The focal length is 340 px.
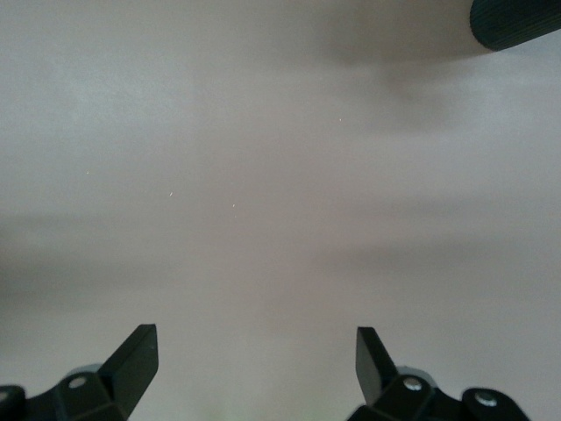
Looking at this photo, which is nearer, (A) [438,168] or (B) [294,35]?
(B) [294,35]

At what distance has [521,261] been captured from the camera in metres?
0.564

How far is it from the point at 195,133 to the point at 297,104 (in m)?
0.158

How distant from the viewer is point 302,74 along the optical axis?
19.43 inches

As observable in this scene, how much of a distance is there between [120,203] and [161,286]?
5.90 inches

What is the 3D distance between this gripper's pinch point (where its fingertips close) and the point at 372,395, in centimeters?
5.8

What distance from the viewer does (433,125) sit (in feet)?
1.685

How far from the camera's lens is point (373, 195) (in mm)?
535

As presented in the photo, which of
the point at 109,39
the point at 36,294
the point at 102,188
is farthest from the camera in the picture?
the point at 36,294

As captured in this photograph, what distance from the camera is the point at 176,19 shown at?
0.473m

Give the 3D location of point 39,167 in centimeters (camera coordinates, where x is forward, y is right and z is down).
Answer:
(51.4, -37.2, -6.9)

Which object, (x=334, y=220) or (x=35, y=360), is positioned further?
(x=35, y=360)

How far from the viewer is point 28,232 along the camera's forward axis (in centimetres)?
53.7

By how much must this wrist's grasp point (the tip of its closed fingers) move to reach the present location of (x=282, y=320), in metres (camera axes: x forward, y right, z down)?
(0.417, 0.011, 0.126)

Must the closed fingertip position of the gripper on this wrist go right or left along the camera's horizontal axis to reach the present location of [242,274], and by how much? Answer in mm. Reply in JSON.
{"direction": "left", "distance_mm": 56}

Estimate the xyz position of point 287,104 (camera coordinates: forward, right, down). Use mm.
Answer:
(502, 8, -159)

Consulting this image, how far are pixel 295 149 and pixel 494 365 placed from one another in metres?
0.528

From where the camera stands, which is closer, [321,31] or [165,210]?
[321,31]

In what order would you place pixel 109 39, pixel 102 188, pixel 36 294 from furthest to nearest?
pixel 36 294, pixel 102 188, pixel 109 39

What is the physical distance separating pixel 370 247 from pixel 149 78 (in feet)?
1.398

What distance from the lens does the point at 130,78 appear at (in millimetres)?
489

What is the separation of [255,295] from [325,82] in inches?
13.93

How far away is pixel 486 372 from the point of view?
0.610 meters

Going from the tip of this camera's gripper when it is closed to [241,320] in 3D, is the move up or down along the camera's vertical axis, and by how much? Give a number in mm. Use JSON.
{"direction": "down", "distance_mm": 126}

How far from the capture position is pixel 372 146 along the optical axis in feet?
1.702

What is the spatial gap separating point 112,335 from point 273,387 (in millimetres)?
298

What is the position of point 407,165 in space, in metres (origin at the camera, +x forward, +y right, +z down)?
(0.526, 0.193, -0.072)
